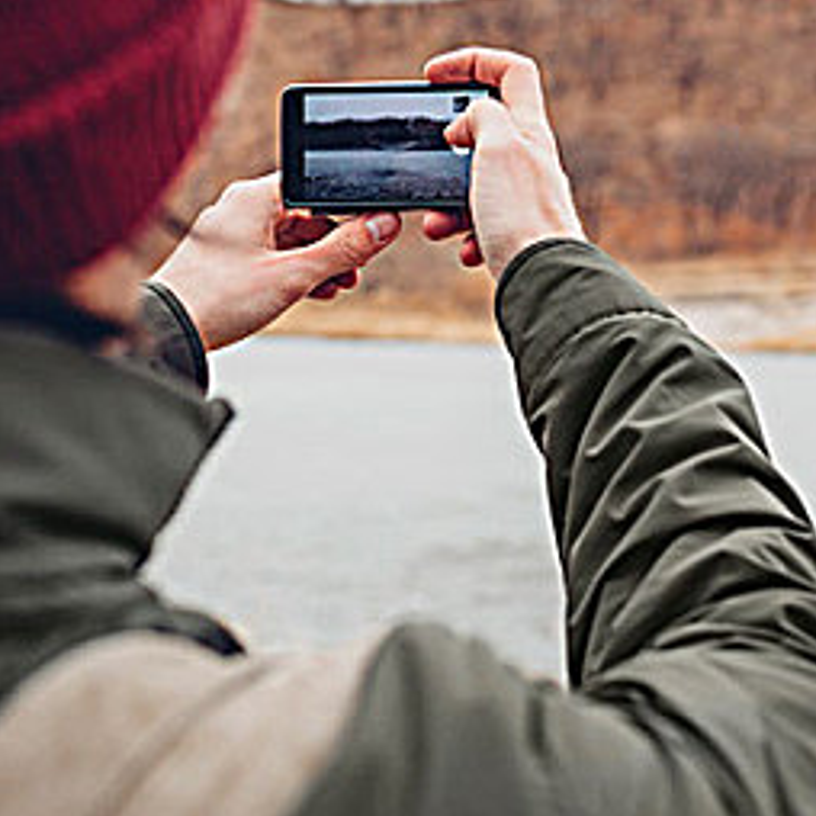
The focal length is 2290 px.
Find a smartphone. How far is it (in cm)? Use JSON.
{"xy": [374, 146], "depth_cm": 153.5}
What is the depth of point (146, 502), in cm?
99.1
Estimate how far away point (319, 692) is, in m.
0.950
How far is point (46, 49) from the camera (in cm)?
96.8
